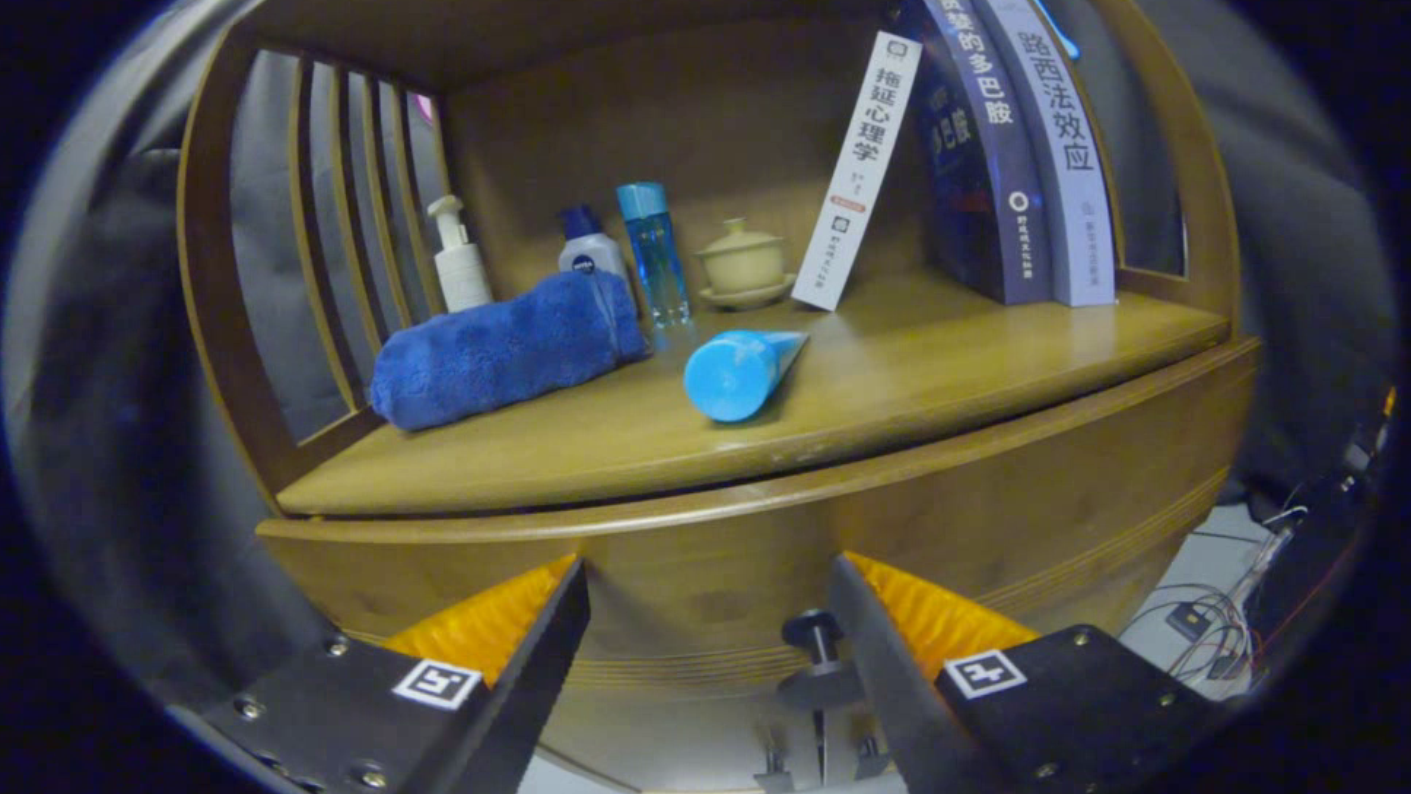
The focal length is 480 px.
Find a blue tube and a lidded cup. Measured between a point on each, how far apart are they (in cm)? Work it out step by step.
Blue tube: at (741, 369), depth ≈ 16.8 cm
Lidded cup: at (741, 261), depth ≈ 37.5 cm
Gap across the image ≈ 10.8 cm
Depth gap = 37.5 - 16.8 = 20.7 cm
Total distance = √(gap across the image² + depth gap²) = √(10.8² + 20.7²) = 23.3 cm
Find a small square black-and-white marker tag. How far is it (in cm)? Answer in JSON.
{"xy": [437, 682], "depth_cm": 5.8}
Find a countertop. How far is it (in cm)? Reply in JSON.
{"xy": [934, 386], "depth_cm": 16.8}
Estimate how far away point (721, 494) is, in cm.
14.5
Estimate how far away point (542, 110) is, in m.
0.414
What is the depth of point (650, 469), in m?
0.155
